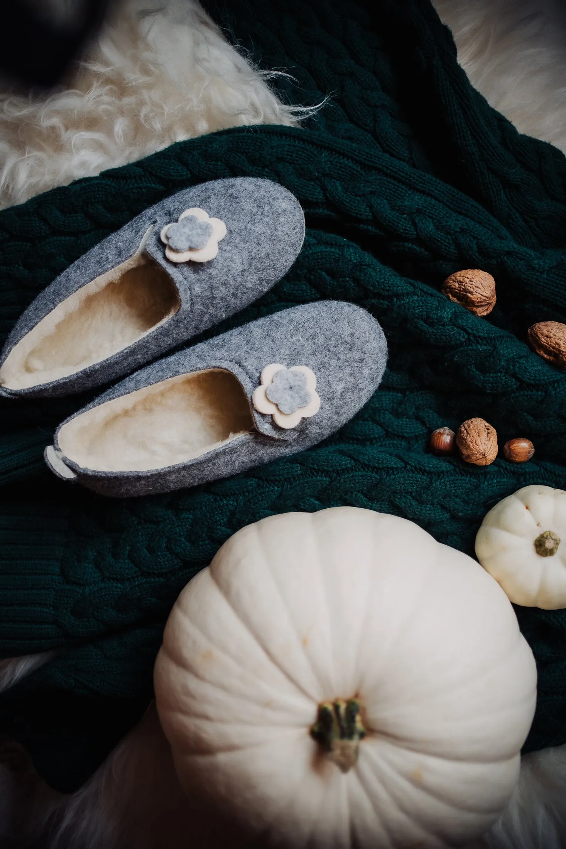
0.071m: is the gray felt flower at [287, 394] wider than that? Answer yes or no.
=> no
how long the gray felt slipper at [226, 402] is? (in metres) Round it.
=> 0.26
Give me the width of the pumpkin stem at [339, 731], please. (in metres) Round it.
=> 0.03
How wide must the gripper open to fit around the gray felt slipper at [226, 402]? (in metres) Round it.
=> 0.10
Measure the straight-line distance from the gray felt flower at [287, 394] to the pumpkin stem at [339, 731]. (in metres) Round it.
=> 0.23
